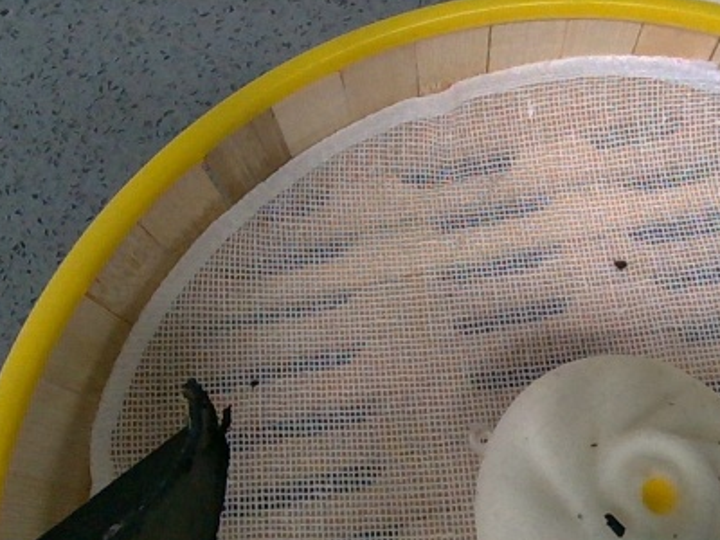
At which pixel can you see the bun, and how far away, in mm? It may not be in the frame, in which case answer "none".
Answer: (627, 515), 115mm
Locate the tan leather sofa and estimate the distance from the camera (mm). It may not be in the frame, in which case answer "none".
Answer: none
